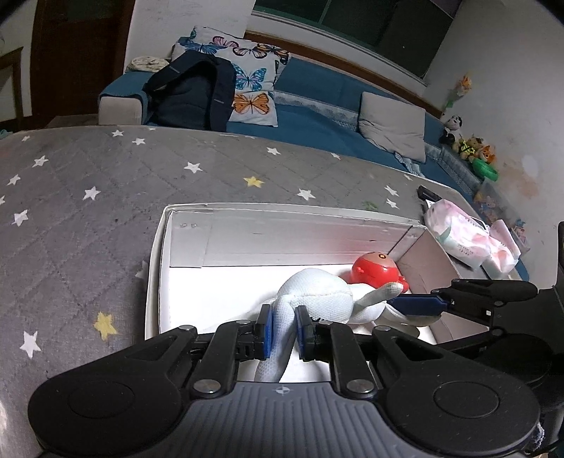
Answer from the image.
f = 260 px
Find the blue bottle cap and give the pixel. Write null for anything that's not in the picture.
null
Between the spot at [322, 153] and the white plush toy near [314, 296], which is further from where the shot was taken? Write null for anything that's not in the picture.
spot at [322, 153]
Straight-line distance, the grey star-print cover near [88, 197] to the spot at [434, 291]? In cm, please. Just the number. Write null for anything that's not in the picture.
36.9
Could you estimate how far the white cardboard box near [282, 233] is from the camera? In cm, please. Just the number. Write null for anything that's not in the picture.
22.5
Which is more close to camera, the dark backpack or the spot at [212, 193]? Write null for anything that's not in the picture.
spot at [212, 193]
